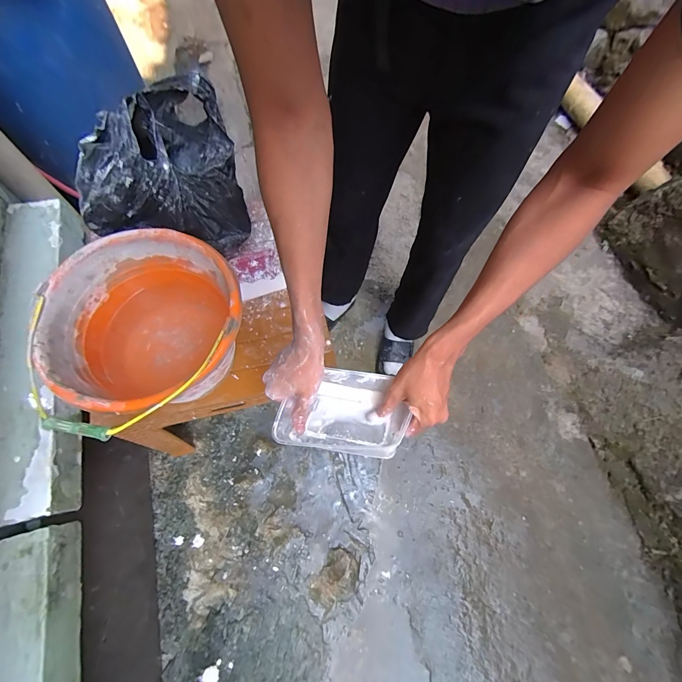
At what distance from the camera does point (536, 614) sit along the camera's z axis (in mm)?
892

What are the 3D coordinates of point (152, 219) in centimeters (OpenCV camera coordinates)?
(-34.8, -22.5, 61.8)

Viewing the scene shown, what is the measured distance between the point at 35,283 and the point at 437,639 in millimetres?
1223

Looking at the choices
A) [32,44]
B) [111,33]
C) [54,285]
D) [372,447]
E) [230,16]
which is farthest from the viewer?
[111,33]

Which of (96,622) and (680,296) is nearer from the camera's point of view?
(96,622)

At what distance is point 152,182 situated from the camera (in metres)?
0.573

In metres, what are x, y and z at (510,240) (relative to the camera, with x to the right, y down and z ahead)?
(0.191, -0.113, 0.376)

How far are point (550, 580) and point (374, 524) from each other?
1.648ft

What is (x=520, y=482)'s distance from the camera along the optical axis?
1017mm

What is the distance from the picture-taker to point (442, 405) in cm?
42.0

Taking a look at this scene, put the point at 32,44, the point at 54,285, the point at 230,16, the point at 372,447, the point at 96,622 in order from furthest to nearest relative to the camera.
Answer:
the point at 32,44 → the point at 96,622 → the point at 54,285 → the point at 372,447 → the point at 230,16

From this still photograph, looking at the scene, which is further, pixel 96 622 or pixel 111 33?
pixel 111 33

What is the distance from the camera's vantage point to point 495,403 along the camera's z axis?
3.606 ft

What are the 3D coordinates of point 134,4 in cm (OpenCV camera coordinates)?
(-108.4, -176.7, 175.1)

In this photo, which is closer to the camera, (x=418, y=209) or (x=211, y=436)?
(x=211, y=436)

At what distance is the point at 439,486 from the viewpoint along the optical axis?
1002mm

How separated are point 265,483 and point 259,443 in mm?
114

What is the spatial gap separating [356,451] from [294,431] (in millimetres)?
97

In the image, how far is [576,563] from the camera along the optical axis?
940 mm

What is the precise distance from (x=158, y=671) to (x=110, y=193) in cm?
100.1

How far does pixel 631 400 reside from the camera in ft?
3.321

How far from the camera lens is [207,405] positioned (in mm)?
625

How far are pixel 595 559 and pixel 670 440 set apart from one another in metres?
0.399
